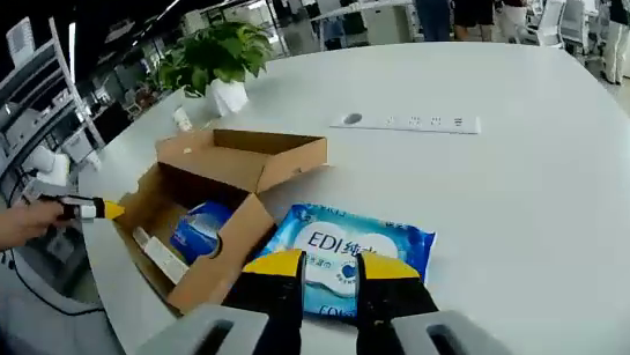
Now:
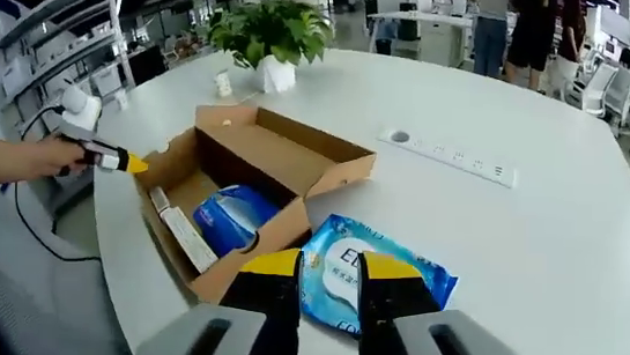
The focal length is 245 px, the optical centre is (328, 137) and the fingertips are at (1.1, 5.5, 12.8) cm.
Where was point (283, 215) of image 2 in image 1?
[239, 214]
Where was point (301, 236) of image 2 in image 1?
[267, 232]
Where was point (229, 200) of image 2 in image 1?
[198, 218]
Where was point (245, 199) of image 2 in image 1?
[211, 213]
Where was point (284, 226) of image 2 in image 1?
[245, 224]
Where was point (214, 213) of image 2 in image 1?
[186, 233]
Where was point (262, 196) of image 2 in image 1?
[224, 205]
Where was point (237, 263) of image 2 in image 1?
[210, 268]
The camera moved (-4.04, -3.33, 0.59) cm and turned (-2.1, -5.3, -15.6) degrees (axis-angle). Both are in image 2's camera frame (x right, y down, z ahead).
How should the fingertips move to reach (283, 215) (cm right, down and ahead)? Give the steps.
In image 1: (239, 214)
Lens distortion: small
With the camera's turn undone = (239, 214) rotated by (2.1, 5.3, 15.6) degrees = (249, 180)
Disparity in y = 180 - 215 = -35 px
Pixels from centre = 180 - 137 = 43 px
Depth = (focal length × move down - pixels from centre × move ahead) / disparity = (245 × (-3.33) - 43 × 0.59) / (-35) = (-815.85 - 25.37) / (-35) = -841.22 / (-35) = 24.0 cm
Right of the camera ≈ -4.6 cm
Down from the camera ≈ 8.0 cm
Offset = (right, down, depth) - fingertips = (-4.6, 8.0, 24.0) - (1.1, 5.5, 12.8) = (-5.7, 2.5, 11.2) cm
Between the fingers? no
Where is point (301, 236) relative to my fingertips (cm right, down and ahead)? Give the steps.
In image 1: (267, 232)
Lens distortion: too large to triangulate
Estimated depth ≈ 26.7 cm
Right of the camera ≈ -3.2 cm
Down from the camera ≈ 11.5 cm
Offset = (right, down, depth) - fingertips = (-3.2, 11.5, 26.7) - (1.1, 5.5, 12.8) = (-4.3, 6.0, 13.9) cm
Between the fingers? no
